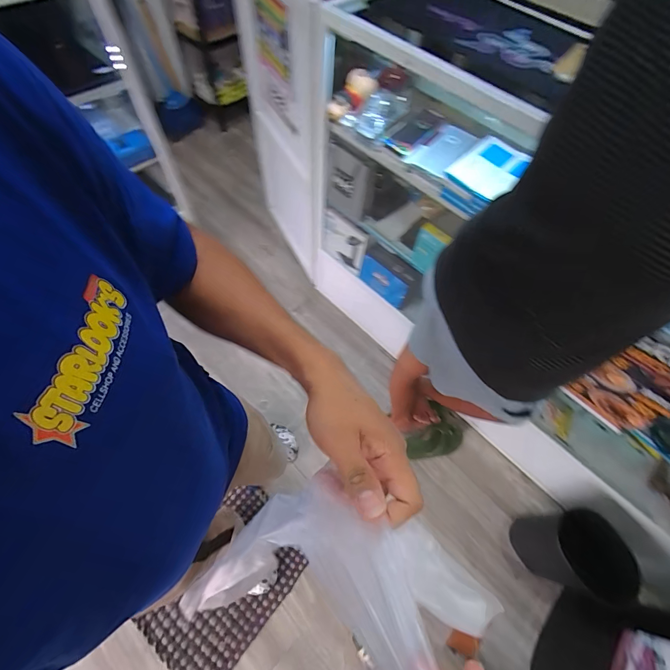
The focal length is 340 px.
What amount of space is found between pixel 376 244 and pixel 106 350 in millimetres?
1072

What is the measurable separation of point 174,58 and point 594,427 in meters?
2.492

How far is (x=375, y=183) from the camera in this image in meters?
1.073

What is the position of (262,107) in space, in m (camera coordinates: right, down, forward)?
(-0.265, -0.836, 1.251)

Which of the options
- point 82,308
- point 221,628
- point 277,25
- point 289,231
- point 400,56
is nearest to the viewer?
point 82,308

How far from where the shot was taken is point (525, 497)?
4.052 feet

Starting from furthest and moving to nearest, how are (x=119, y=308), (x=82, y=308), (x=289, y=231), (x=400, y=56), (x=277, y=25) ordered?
1. (x=289, y=231)
2. (x=277, y=25)
3. (x=400, y=56)
4. (x=119, y=308)
5. (x=82, y=308)

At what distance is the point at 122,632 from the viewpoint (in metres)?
1.015

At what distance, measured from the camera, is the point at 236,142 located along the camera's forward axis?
200.8cm

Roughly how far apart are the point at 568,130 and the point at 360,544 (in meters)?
0.659

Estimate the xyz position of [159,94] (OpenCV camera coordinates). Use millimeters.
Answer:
(-958, -1310, 1858)

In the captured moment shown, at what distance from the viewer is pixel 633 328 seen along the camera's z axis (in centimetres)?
43.8

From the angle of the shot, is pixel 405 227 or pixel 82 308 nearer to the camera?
pixel 82 308

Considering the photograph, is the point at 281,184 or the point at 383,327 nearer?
the point at 281,184

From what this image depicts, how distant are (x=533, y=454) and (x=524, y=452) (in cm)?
3.7

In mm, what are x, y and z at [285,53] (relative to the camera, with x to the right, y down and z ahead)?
(-134, -770, 931)

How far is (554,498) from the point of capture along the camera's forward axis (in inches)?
47.74

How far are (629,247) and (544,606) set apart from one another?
48.20 inches

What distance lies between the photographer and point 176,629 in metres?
1.039

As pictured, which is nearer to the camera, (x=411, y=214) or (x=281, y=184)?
(x=411, y=214)

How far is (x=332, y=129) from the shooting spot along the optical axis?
3.144 feet

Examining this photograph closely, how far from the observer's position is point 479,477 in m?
1.288

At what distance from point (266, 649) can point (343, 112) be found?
1569 millimetres
